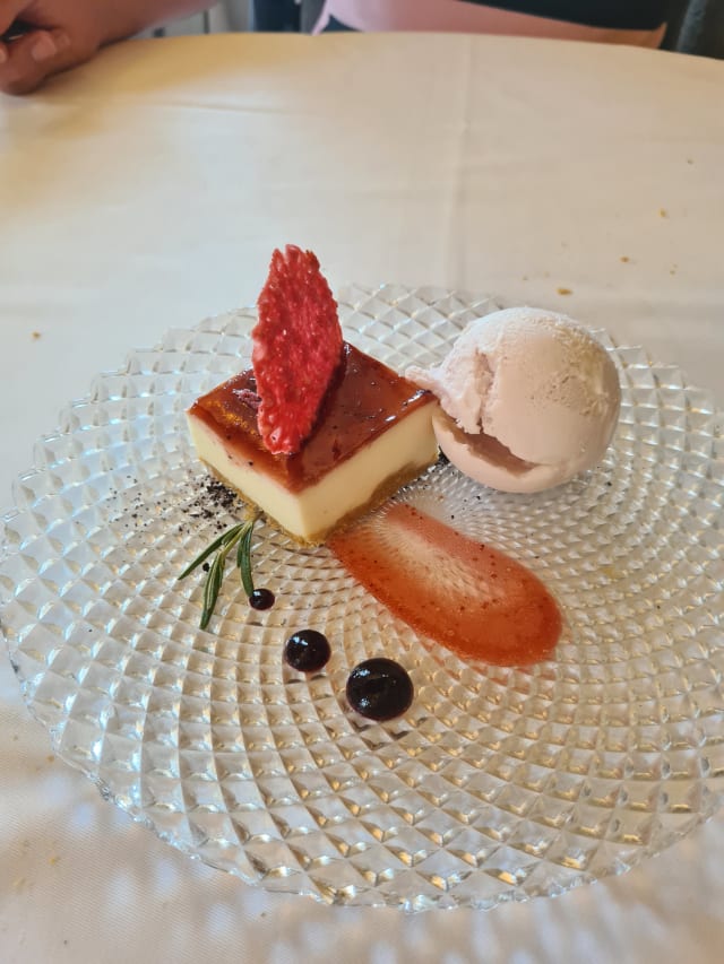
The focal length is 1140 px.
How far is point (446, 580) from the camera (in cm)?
33.9
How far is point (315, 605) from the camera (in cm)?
33.4
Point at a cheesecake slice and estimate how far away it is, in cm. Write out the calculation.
Position in the image: (334, 451)
Edges: (203, 460), (433, 433)
Apparent size = √((433 - 203)² + (460 - 433)²) = 232 px
Physical size ≈ 7.2 cm
Depth = focal length × physical size / apparent size = 1140 × 7.2 / 232 = 35.4 cm
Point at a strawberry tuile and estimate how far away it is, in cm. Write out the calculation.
Position in the image: (294, 348)
Edges: (285, 452), (301, 249)
Apparent size = √((301 - 285)² + (452 - 249)²) = 204 px
Physical size ≈ 6.1 cm
Depth = focal length × physical size / apparent size = 1140 × 6.1 / 204 = 34.1 cm
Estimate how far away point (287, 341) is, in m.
0.34
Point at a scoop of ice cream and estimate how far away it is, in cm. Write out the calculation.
Position in the image: (524, 400)
Edges: (411, 378), (619, 396)
Apparent size = √((619 - 411)² + (396 - 378)²) = 209 px
Physical size ≈ 6.4 cm
Depth = focal length × physical size / apparent size = 1140 × 6.4 / 209 = 34.9 cm
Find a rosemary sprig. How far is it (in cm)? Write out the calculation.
Position in the image: (220, 562)
Edges: (199, 624), (257, 510)
Apparent size = √((257 - 199)² + (624 - 510)²) = 128 px
Physical size ≈ 3.8 cm
Depth = focal length × physical size / apparent size = 1140 × 3.8 / 128 = 33.8 cm
